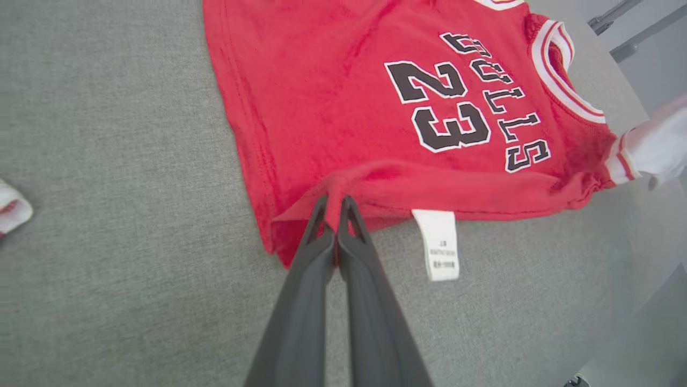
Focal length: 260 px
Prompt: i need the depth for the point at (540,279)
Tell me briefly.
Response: The distance between the lens and the point at (540,279) is 22.5 cm.

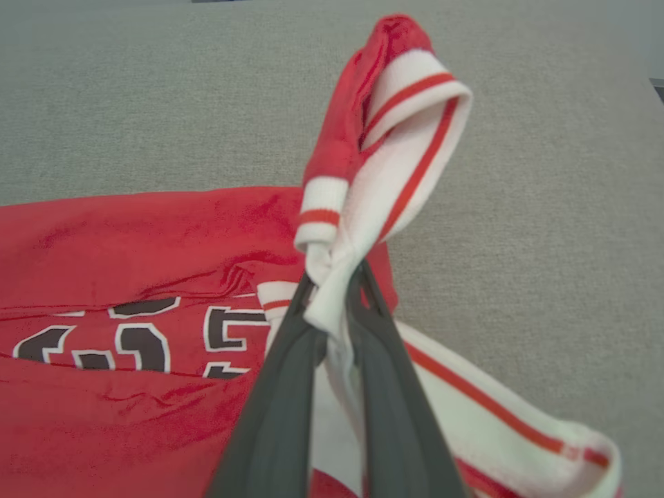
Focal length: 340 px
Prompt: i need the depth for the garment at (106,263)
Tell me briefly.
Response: The distance between the lens and the garment at (106,263) is 18.1 cm.

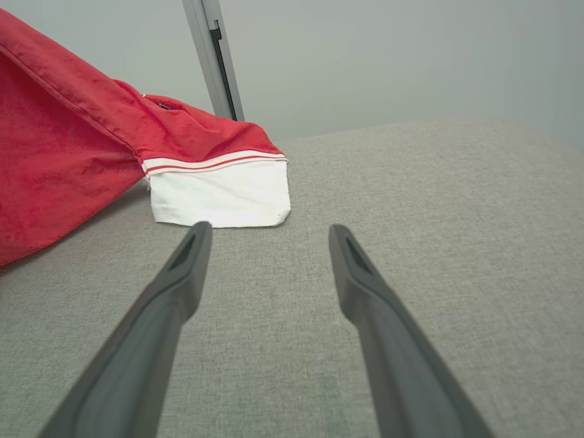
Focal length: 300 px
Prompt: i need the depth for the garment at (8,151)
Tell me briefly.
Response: The distance between the lens and the garment at (8,151) is 24.6 cm.

